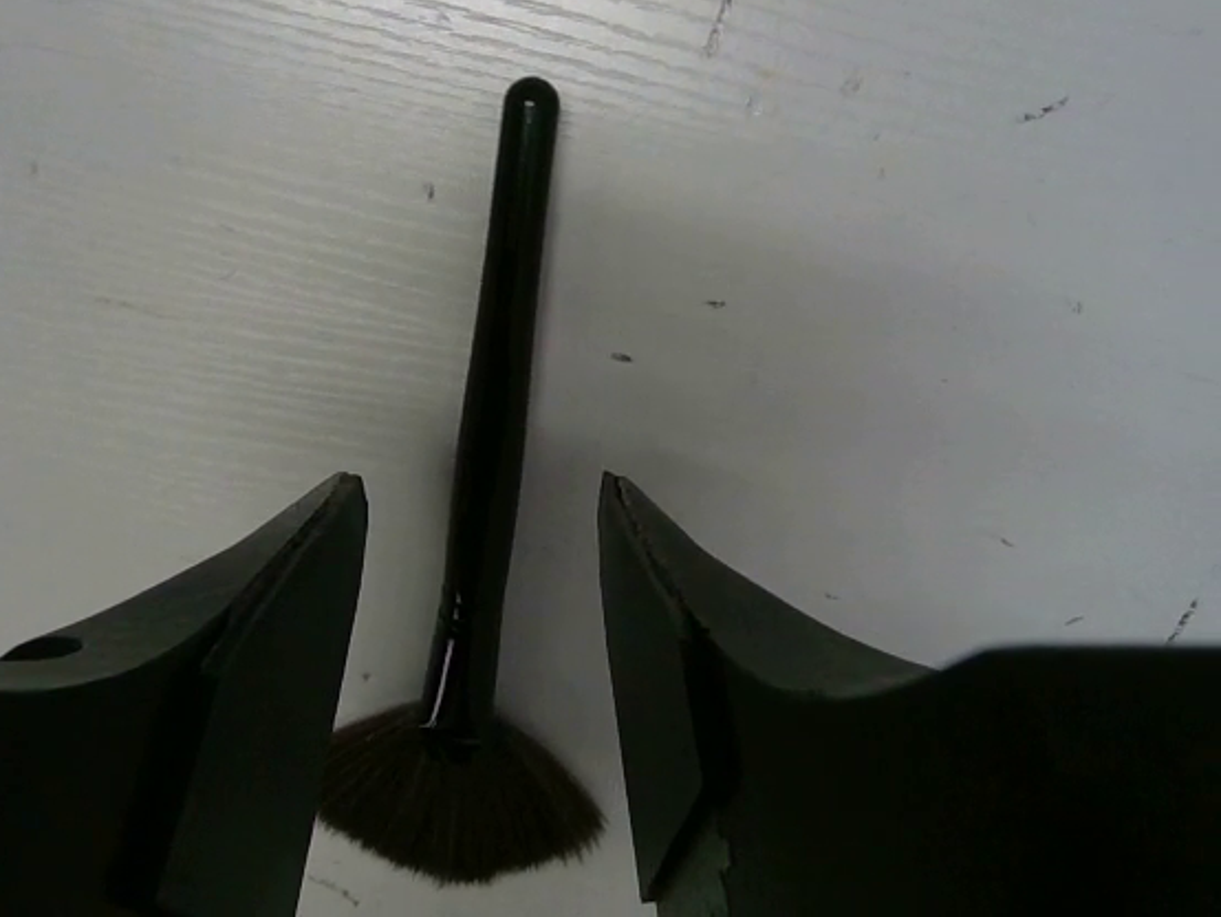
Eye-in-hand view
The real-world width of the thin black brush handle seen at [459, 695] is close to 1.3 cm.
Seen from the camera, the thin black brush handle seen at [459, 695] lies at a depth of 19.8 cm.
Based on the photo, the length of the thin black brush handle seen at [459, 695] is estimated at 14.7 cm.
